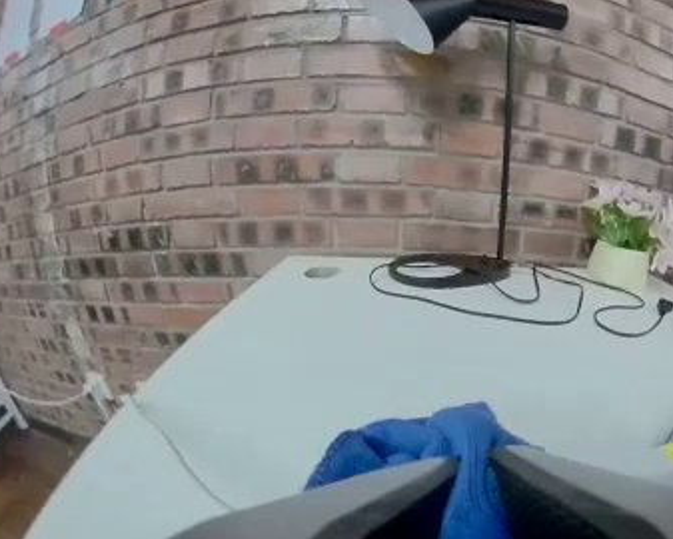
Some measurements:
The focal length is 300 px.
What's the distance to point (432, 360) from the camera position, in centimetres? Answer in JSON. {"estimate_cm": 26.6}
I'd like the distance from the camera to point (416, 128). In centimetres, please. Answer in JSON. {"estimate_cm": 50.3}
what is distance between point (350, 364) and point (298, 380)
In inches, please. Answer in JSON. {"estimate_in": 1.9}
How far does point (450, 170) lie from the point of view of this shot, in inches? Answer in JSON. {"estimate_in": 20.0}
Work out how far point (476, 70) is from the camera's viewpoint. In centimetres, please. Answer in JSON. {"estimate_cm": 44.4}
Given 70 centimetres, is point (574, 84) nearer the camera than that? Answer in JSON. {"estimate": true}
